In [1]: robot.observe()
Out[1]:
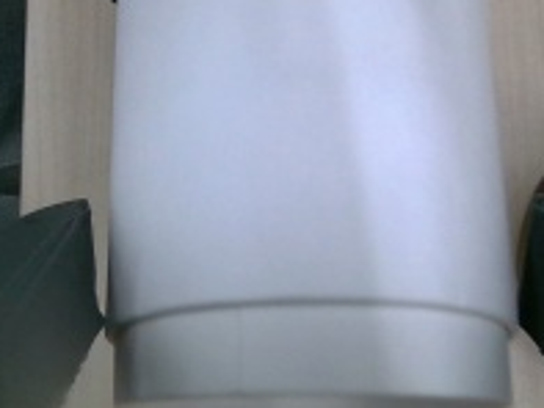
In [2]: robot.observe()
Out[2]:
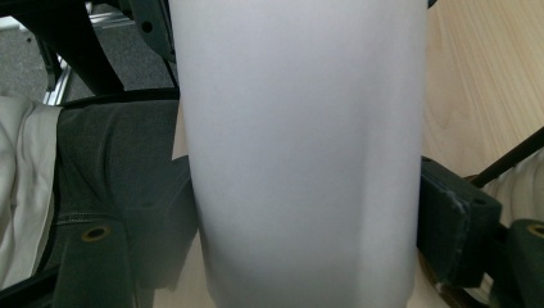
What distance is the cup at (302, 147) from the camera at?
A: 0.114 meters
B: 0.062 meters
B
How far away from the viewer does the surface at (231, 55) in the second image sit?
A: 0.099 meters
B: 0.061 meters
B
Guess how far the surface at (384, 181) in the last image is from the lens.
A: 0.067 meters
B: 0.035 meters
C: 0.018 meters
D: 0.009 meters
A
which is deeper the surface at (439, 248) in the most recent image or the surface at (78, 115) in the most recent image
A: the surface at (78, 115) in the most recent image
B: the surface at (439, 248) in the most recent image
A
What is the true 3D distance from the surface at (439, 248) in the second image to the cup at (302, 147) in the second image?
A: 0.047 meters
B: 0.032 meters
A
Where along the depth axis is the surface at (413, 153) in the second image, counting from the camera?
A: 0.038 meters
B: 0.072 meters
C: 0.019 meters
B
